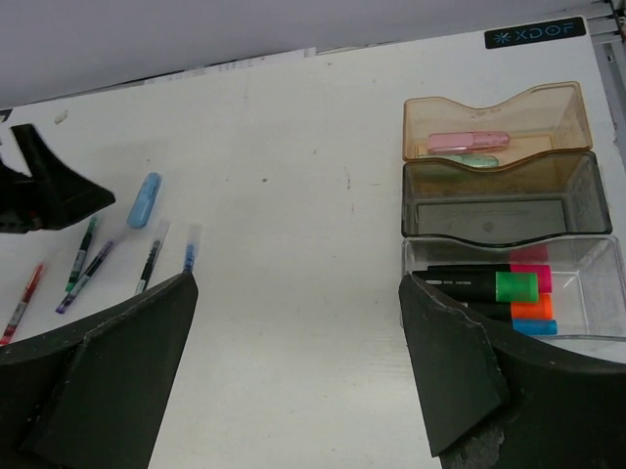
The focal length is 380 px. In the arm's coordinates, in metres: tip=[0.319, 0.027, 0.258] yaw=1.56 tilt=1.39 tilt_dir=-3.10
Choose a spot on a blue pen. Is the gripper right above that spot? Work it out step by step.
Blue pen: pixel (192, 248)
Spot straight below the gripper: (381, 377)
Error right in the picture ≈ -0.221 m
Error up in the picture ≈ 0.161 m
Picture right, in the arm's axes = (cos(yaw), sin(yaw)) = (cos(1.56), sin(1.56)) = (0.011, 1.000)
Picture up, in the arm's axes = (-sin(yaw), cos(yaw)) = (-1.000, 0.011)
Move = error right * picture right + error up * picture up = -0.221 * (0.011, 1.000) + 0.161 * (-1.000, 0.011) = (-0.163, -0.219) m
New position = tip + move = (0.319, 0.027) + (-0.163, -0.219) = (0.156, -0.192) m
Distance to move = sqrt((-0.163)^2 + (-0.219)^2) = 0.273 m
Lined up (within 0.02 m)? 0.273 >= 0.02, so no
